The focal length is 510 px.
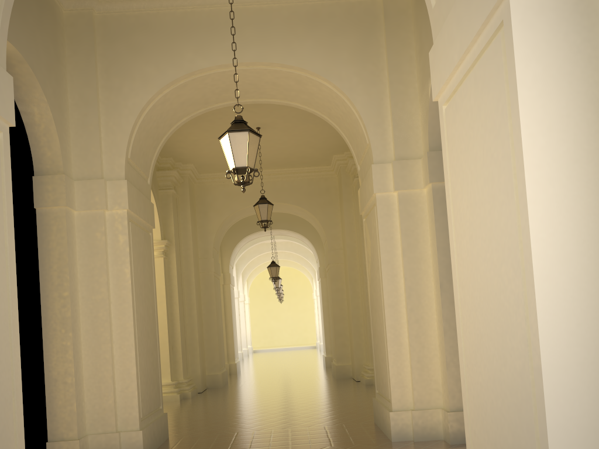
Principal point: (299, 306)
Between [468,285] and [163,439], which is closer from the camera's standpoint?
[468,285]

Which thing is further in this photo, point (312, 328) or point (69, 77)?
point (312, 328)

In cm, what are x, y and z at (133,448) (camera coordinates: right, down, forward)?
(-233, 200, 718)

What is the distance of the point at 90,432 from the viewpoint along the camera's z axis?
7.13 m

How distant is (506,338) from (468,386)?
0.90m

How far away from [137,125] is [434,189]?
4429 millimetres

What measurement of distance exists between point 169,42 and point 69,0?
1466 mm

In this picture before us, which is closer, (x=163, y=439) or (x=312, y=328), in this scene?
(x=163, y=439)

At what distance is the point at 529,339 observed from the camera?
3.02 m

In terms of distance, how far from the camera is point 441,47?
13.3 feet

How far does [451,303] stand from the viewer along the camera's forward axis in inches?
276

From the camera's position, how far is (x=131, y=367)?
727 cm

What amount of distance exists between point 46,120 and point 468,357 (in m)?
6.11

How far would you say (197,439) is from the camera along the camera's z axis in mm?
8320

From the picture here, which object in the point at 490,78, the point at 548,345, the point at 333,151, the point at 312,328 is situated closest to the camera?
the point at 548,345

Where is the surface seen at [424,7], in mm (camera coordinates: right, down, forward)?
(1667, -3983, 6837)

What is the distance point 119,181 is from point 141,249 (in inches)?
43.5

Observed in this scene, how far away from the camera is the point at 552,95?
2.93m

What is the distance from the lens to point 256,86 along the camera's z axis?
823 centimetres

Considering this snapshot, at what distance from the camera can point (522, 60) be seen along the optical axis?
115 inches

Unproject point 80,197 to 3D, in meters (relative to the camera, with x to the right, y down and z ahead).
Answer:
(-3.09, -1.53, 7.22)

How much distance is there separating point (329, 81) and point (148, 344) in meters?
4.81

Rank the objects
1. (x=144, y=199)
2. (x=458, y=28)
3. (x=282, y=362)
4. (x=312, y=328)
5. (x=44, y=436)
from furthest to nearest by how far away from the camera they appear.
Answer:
(x=312, y=328)
(x=282, y=362)
(x=144, y=199)
(x=44, y=436)
(x=458, y=28)
